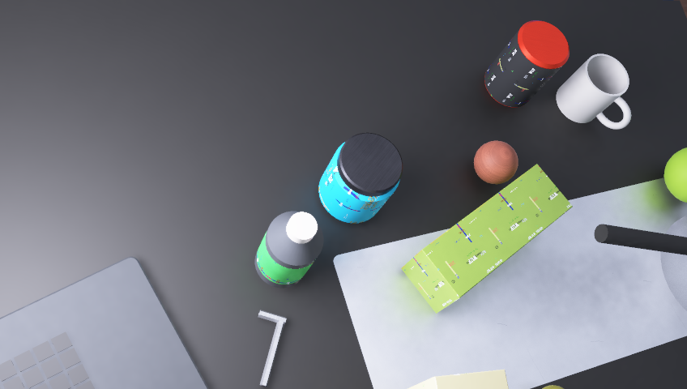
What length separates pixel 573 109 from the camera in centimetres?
104.8

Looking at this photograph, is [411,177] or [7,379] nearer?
[7,379]

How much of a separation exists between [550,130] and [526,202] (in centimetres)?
19.0

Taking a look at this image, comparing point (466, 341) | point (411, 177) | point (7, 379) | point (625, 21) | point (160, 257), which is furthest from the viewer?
point (625, 21)

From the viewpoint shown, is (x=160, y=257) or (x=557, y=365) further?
(x=557, y=365)

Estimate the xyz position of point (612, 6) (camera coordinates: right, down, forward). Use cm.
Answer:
(42.5, -29.7, 117.5)

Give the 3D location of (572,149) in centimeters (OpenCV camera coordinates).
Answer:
(32.2, -6.3, 104.5)

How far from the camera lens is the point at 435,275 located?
0.848 m

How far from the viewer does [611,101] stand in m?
1.016

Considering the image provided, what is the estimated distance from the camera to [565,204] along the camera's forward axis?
3.005ft

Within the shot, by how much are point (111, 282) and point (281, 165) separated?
0.811 feet

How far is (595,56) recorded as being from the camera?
1.018 meters

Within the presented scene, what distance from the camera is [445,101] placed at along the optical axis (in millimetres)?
1021

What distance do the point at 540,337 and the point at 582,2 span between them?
551mm

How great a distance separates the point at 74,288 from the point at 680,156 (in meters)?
0.800

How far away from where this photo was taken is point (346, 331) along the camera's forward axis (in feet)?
2.816

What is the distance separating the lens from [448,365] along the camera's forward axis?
87.4 centimetres
